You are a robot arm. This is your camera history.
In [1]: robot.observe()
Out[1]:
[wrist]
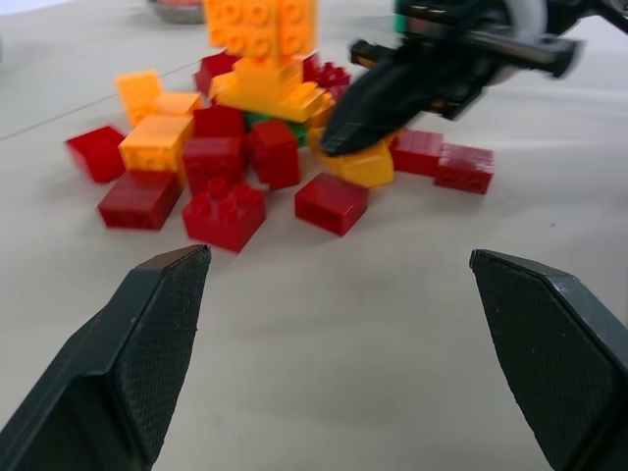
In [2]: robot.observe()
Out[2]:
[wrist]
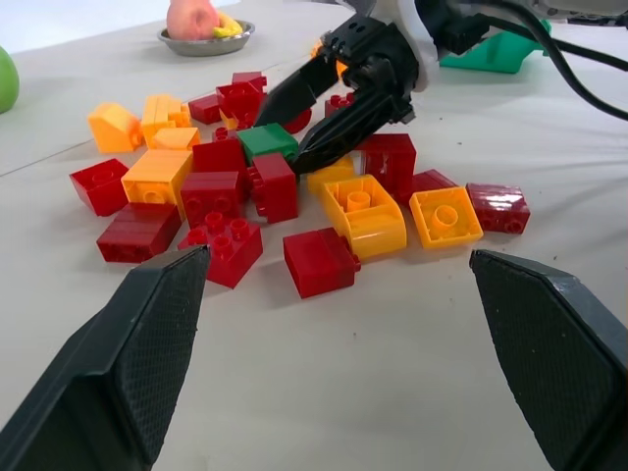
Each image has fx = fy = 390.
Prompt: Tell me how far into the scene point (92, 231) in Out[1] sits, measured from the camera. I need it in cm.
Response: It's 22.4 cm away.

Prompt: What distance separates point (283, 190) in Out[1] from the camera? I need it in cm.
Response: It's roughly 24.3 cm from the lens.

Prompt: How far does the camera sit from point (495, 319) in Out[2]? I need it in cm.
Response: 9.1 cm.

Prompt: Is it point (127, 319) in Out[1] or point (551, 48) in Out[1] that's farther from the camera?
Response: Point (551, 48) in Out[1], by depth.

